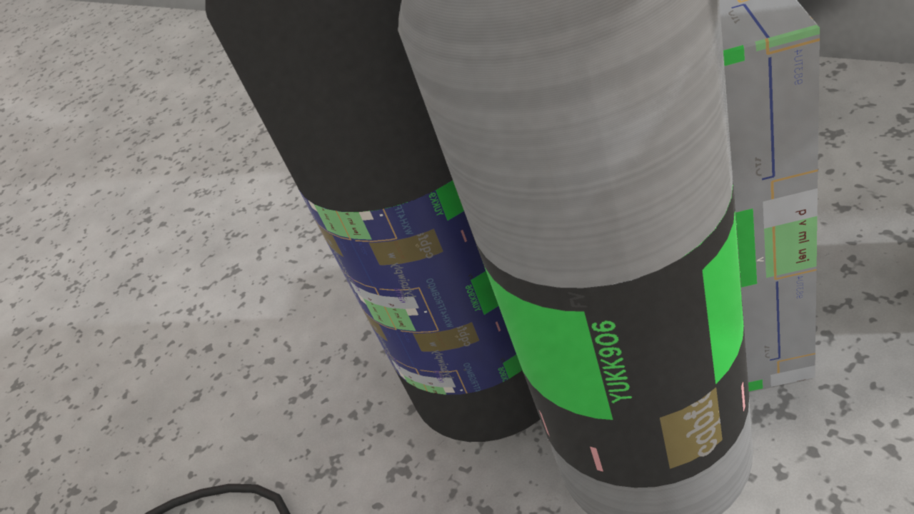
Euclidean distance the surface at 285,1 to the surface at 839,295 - 306 millimetres.
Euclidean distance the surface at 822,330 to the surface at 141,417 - 384 millimetres.
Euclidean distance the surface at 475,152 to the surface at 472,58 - 31 millimetres.
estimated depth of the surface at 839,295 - 404 millimetres.
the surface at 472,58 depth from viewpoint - 198 millimetres.
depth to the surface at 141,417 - 485 millimetres.
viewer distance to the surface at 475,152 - 222 millimetres.
